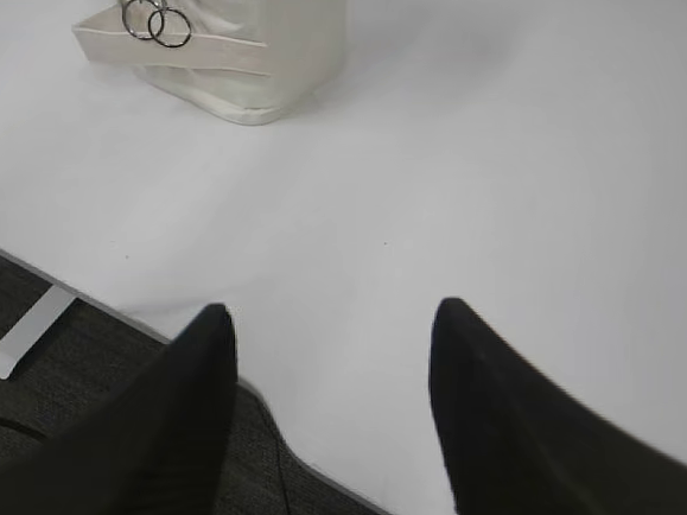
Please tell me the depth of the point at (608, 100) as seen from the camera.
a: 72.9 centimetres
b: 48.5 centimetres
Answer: b
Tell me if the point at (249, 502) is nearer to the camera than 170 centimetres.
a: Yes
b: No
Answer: a
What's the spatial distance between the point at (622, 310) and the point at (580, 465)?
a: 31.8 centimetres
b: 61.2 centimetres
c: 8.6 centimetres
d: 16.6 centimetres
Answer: a
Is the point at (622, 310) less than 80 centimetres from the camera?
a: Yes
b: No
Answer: a
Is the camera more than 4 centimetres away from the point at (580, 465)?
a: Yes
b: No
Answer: a
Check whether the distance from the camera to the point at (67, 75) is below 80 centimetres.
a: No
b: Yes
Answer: b
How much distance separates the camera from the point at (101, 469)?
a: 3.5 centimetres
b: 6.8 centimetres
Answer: b
